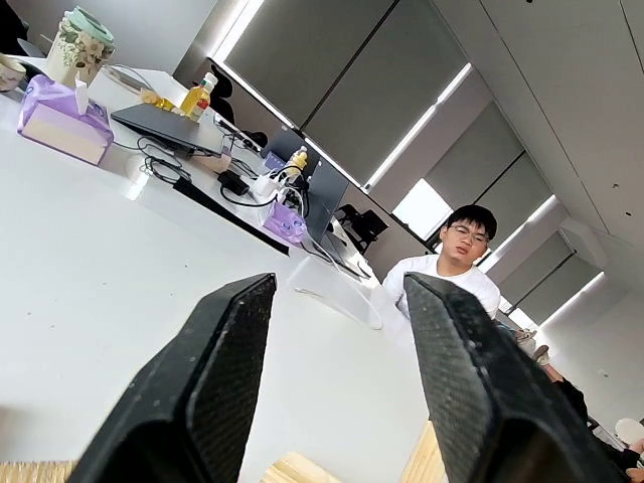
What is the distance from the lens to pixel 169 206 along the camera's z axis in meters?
0.536

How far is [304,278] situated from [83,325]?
47.2 centimetres

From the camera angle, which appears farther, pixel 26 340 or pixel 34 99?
pixel 34 99

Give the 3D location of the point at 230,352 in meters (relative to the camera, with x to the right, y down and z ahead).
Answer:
(-0.022, 0.020, 0.066)

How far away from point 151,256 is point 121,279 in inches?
2.75

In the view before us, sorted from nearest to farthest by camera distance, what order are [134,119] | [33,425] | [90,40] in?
[33,425] < [90,40] < [134,119]

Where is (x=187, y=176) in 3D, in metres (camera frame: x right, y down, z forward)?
(-0.326, -0.190, 0.685)

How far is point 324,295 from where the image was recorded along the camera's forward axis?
28.17 inches

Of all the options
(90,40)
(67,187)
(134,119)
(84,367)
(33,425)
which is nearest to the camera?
(33,425)

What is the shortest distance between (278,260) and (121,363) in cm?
44.5

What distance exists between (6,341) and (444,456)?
0.293 m

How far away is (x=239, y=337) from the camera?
0.072 m

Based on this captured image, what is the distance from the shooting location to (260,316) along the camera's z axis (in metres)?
0.087

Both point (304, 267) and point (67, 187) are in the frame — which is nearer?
point (67, 187)

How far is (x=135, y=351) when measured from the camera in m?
0.277

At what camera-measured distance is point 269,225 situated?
79.9 cm

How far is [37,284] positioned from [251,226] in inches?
18.72

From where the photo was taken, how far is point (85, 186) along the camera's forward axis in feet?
1.367

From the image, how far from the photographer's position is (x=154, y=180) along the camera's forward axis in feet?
1.886

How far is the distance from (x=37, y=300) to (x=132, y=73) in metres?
1.162

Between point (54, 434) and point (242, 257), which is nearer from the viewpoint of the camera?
point (54, 434)

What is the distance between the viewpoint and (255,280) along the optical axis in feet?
0.297

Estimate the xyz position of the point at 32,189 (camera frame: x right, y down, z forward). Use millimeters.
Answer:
(-340, -81, 344)
